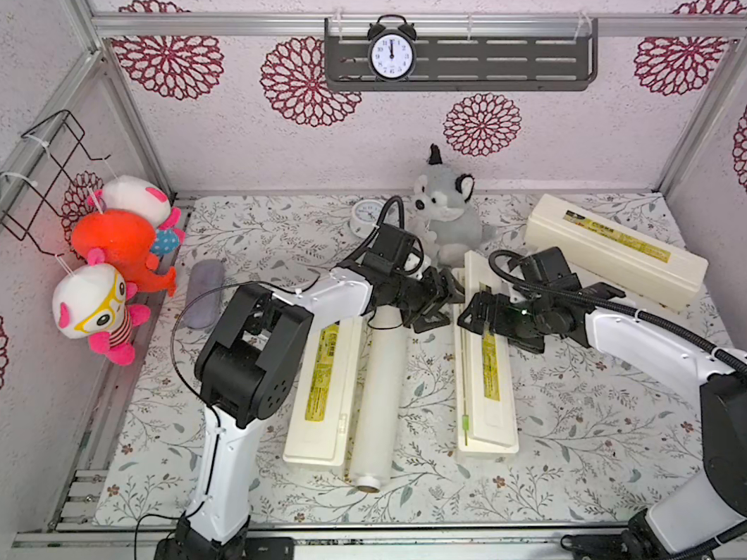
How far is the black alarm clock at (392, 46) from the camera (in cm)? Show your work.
Actual size ~ 12.0 cm
Endpoints: (392, 13), (392, 79)
Apparent size = 79 - 13 = 66 px
Focal length ~ 520 px
Depth = focal length * actual size / apparent size = 520 * 12.0 / 66 = 94.5 cm
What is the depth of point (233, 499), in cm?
62.8
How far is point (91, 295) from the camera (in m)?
0.817
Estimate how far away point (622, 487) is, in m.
0.829
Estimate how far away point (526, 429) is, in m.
0.891
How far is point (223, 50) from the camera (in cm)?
100.6
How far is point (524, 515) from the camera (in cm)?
80.2
